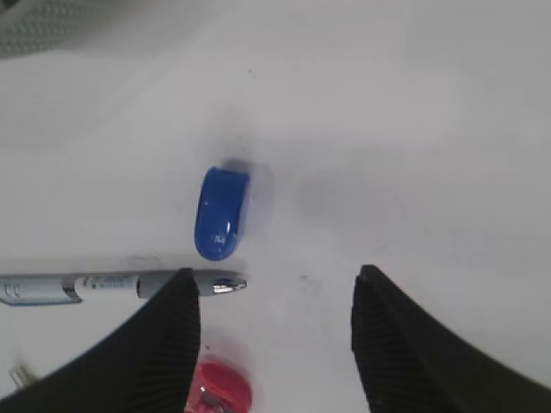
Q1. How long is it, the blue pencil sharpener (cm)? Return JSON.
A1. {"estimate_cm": 4.0}

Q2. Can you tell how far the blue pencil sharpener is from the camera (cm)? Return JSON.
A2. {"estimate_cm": 18.4}

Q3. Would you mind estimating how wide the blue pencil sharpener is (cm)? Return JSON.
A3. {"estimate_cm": 2.1}

